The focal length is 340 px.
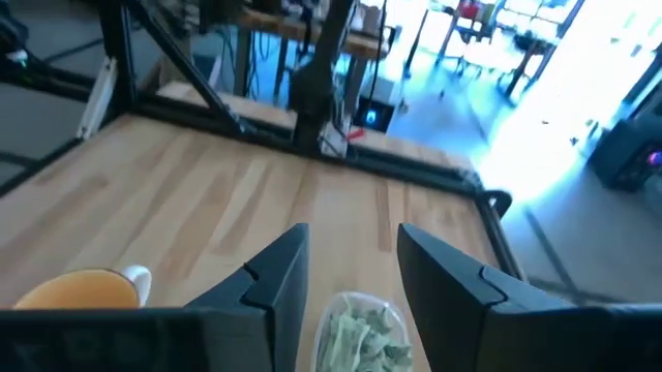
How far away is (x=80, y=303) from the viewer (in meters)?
0.276

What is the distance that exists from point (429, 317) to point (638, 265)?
9.698 ft

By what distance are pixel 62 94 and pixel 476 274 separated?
2.761ft

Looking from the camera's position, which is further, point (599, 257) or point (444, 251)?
point (599, 257)

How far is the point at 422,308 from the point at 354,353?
276 mm

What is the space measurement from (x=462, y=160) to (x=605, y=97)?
435.5 centimetres

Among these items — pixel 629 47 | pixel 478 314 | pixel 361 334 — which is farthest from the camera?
pixel 629 47

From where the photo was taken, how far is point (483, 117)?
3.756 m

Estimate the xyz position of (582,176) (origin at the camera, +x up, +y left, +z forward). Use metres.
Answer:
(0.077, -2.365, 3.094)

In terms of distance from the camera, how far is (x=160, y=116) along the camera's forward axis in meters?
0.665

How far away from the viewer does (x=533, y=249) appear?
2094mm

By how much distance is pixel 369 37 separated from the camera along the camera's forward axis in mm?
1093

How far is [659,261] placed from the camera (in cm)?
226.6

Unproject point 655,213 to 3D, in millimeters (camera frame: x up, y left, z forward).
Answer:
(-245, -2752, 2805)

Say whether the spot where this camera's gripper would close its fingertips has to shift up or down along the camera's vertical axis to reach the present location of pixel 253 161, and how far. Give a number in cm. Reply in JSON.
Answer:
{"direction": "up", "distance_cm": 6.1}

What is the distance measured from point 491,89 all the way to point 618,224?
267.3 cm

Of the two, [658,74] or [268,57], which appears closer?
[268,57]

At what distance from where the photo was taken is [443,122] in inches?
132.94

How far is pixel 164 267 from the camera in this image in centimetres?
41.5

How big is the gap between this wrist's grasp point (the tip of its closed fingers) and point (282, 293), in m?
0.049

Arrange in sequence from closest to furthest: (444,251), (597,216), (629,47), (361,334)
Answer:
1. (444,251)
2. (361,334)
3. (597,216)
4. (629,47)

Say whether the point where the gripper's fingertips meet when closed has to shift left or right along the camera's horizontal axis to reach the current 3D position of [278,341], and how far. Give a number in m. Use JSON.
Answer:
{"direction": "left", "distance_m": 0.020}

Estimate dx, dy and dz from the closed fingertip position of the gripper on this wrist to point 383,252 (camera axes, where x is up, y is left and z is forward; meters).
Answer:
(-0.086, -0.074, 0.409)

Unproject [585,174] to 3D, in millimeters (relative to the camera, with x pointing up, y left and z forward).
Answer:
(98, -2440, 3153)

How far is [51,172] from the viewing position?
49.6 cm

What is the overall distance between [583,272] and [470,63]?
324.7 cm

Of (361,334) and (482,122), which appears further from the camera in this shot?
(482,122)
